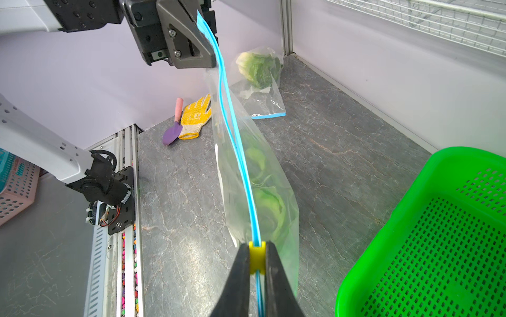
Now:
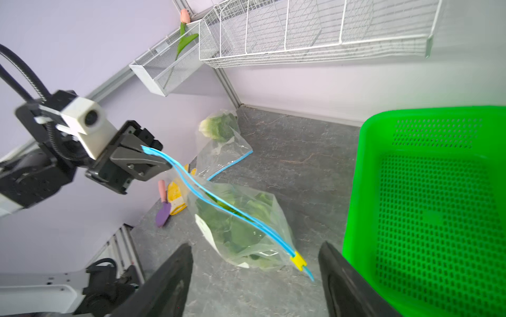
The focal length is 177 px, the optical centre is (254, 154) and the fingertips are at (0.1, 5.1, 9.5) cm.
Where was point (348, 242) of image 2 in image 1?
[356, 272]
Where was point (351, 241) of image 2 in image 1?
[361, 273]
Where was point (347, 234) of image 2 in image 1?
[359, 264]
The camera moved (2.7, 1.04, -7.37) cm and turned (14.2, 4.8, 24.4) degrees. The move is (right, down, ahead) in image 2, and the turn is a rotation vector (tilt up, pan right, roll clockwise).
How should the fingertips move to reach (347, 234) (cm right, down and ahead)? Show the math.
Match in image 1: (359, 264)
Lens distortion: small, but non-square pixels can throw off triangulation
Depth: about 29.6 cm
Right of the camera: about 15.6 cm
Down from the camera: about 12.5 cm
Offset = (right, down, depth) - fingertips = (15.6, 12.5, 29.6) - (0.1, 5.1, 9.5) = (15.5, 7.4, 20.1) cm
Between the fingers? no
